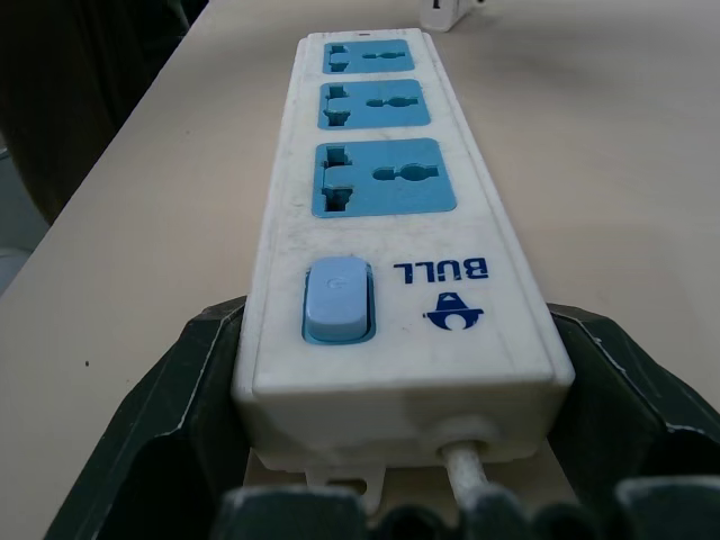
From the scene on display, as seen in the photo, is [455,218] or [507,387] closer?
[507,387]

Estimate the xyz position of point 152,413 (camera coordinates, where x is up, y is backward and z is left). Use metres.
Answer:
(-0.020, -0.060, 0.027)

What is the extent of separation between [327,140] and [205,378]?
77mm

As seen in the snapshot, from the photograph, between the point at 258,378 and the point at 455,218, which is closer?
the point at 258,378

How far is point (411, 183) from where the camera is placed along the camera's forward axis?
0.340ft

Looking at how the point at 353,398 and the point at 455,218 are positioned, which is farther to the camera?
the point at 455,218

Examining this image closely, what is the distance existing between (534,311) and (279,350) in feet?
0.141

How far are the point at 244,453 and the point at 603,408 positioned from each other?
0.057m

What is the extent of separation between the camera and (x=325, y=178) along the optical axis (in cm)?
10.7

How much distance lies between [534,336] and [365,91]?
100mm

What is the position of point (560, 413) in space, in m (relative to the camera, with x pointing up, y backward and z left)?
(-0.024, -0.074, -0.035)

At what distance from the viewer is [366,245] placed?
0.287 ft

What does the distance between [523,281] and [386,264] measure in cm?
2.5

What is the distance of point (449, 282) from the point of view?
79mm

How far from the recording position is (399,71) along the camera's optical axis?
6.03 inches

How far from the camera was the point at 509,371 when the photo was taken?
0.067 meters

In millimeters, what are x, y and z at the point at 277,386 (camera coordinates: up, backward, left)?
(-18, -67, 12)

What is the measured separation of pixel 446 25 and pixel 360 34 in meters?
0.122

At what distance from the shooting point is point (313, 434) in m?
0.073

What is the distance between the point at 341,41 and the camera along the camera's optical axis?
17.7 centimetres

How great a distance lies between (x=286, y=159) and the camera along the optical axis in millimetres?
115
